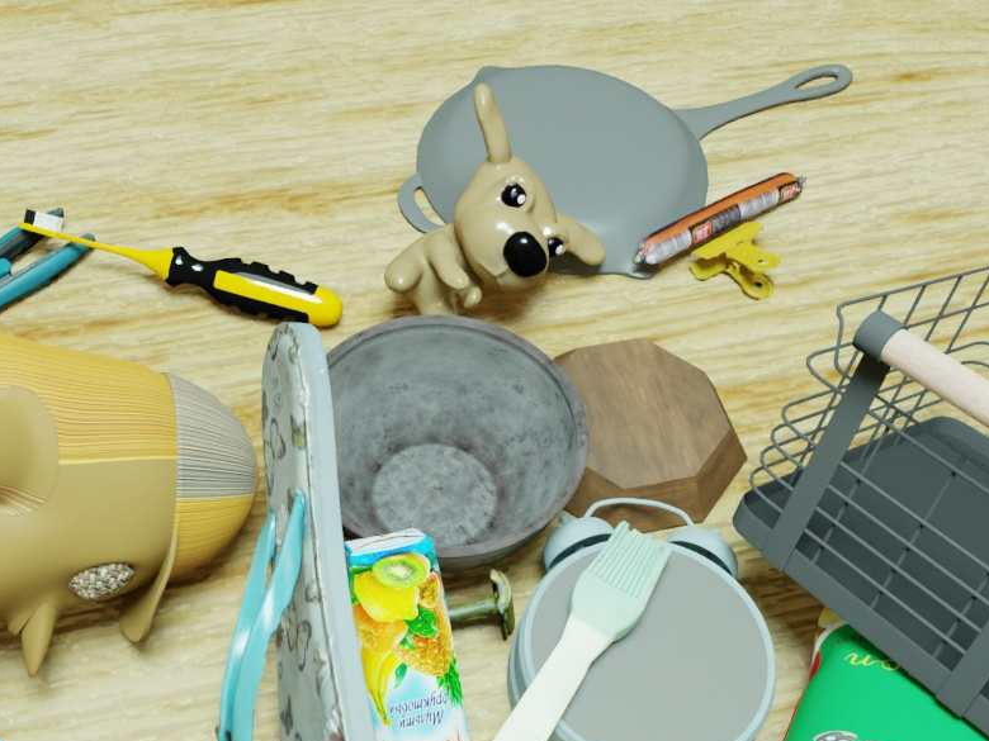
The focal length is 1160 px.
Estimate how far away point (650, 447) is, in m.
0.63
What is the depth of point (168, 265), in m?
0.67
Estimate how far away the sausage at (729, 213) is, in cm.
73.4
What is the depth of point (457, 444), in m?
0.56
